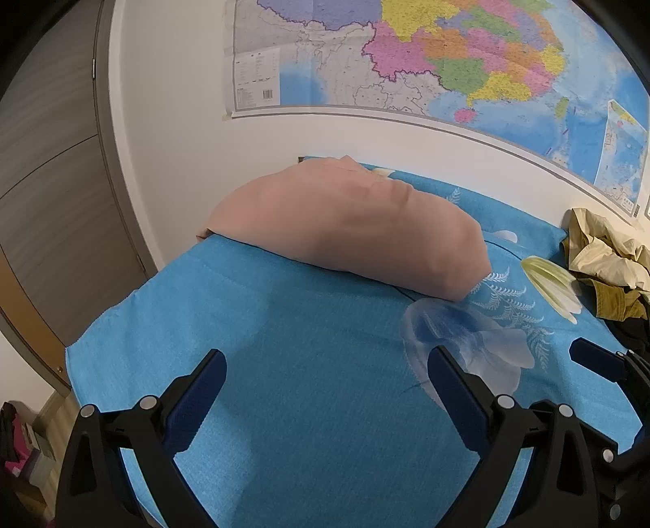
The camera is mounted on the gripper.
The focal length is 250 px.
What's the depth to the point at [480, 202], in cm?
I'd estimate 35.7 cm.
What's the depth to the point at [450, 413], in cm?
I'd estimate 7.9 cm.
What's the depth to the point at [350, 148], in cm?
I'd estimate 42.6 cm.
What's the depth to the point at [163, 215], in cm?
I'd estimate 86.5 cm.
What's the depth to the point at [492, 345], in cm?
I'd estimate 18.9 cm.
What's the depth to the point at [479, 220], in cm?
I'd estimate 36.6 cm.
